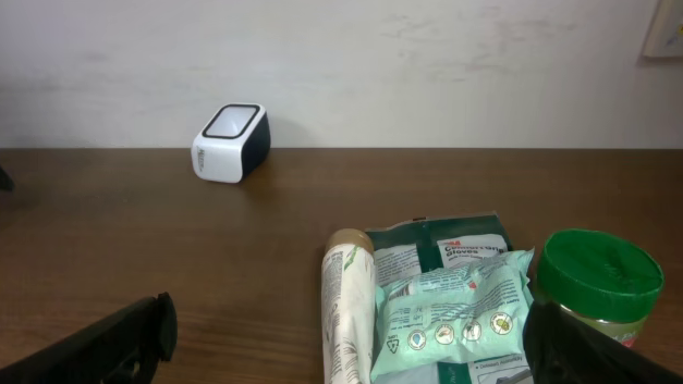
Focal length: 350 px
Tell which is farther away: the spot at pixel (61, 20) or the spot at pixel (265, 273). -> The spot at pixel (61, 20) is deeper.
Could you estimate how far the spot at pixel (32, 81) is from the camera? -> The camera is 65.4 centimeters from the spot at pixel (32, 81).
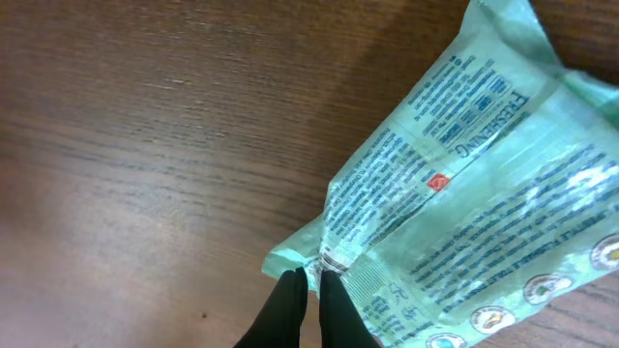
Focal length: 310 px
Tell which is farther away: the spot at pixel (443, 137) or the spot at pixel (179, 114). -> The spot at pixel (179, 114) is deeper.
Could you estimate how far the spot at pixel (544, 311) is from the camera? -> The camera is 12.4 centimeters from the spot at pixel (544, 311).
